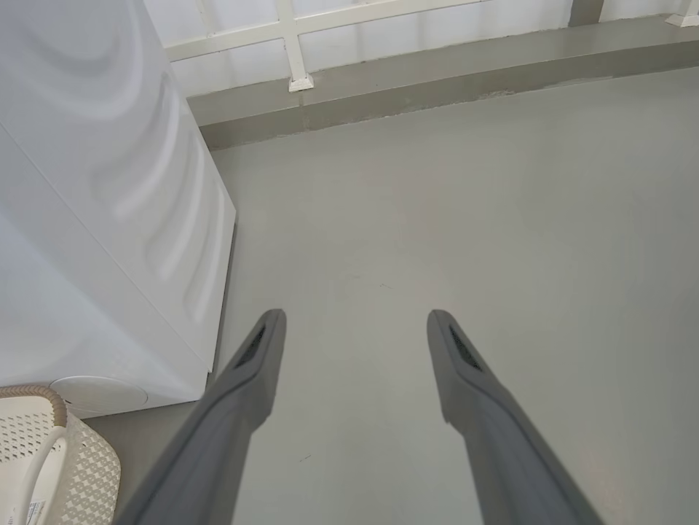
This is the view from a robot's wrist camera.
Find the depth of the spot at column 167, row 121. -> 19.6 inches
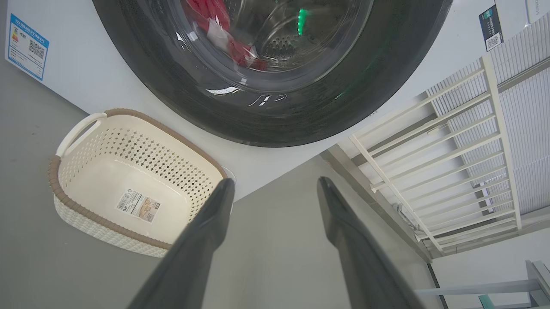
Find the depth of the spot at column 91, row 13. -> 12.2 inches
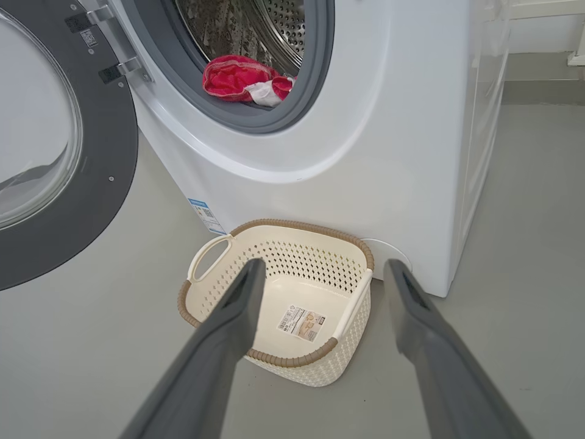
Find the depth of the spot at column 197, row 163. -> 22.5 inches
